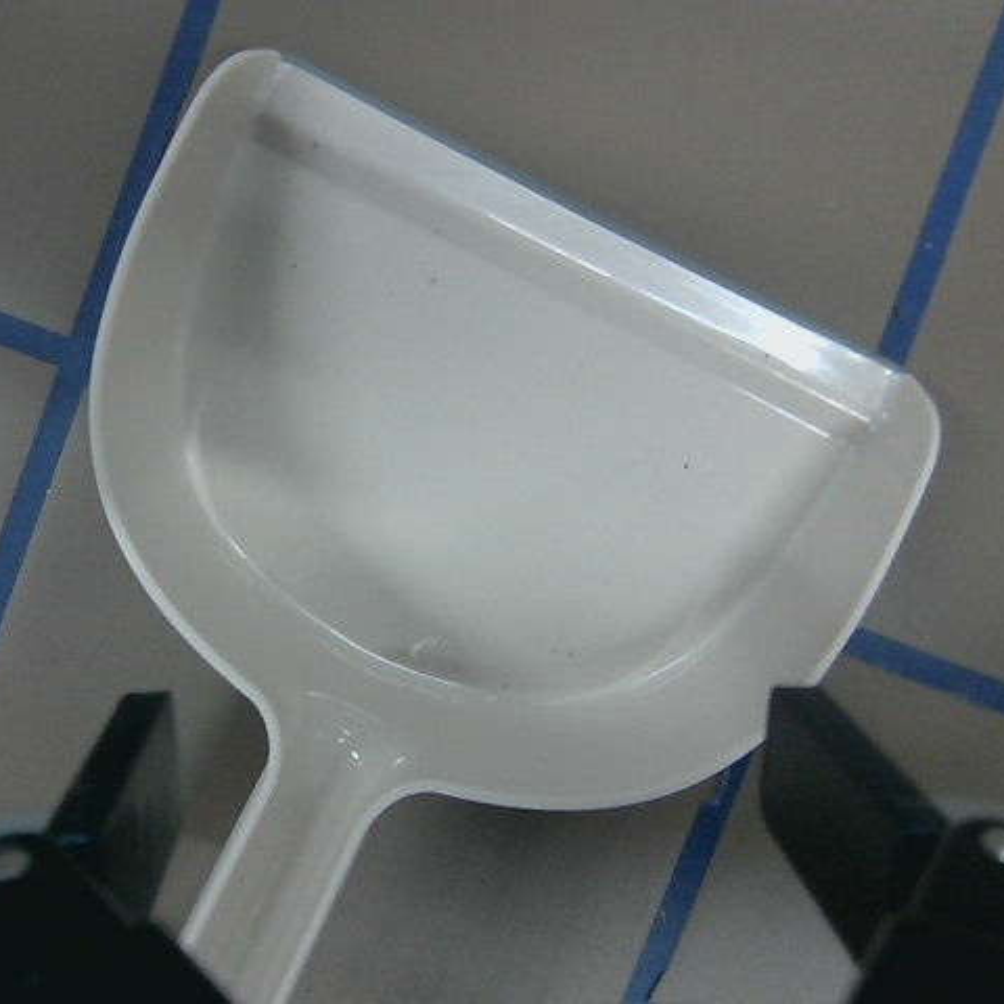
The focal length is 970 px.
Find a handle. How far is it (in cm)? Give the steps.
Pixel: (335, 772)
Opposite edges: (238, 822), (340, 880)
Size in the image = √((340 − 238)² + (880 − 822)²) = 117 px
Actual size ≈ 3.5 cm
Depth = focal length × actual size ÷ size in the image = 970 × 3.5 ÷ 117 = 29.0 cm
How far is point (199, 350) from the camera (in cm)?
30.2
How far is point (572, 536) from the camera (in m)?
0.304
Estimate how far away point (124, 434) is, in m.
0.294
